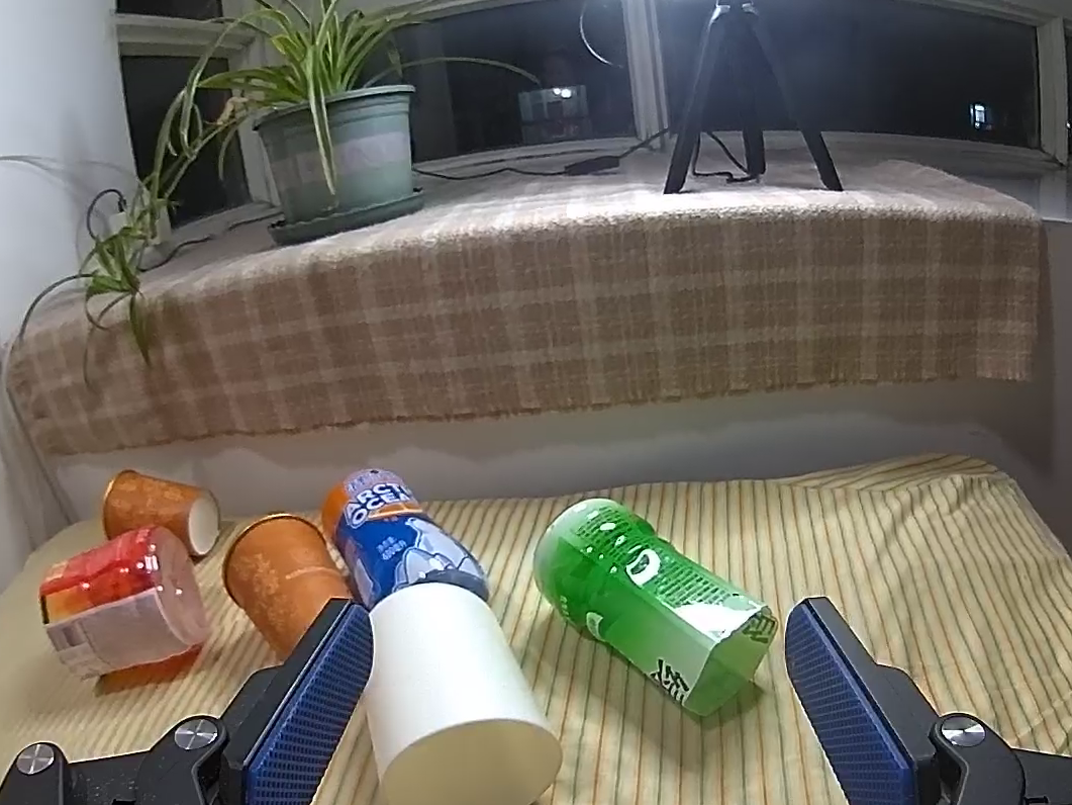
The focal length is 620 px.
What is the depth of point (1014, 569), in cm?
30.0
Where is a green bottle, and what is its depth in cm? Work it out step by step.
Position in the image: (610, 575)
Edge pixels: (617, 651), (683, 556)
Apparent size = sqrt((683 - 617)^2 + (651 - 556)^2) = 116 px
Real size ≈ 5.3 cm
Distance from the camera = focal length * real size / apparent size = 620 * 5.3 / 116 = 28.3 cm
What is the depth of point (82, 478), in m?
0.485
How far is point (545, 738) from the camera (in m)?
0.214
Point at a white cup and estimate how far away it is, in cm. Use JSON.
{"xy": [465, 748], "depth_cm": 20.2}
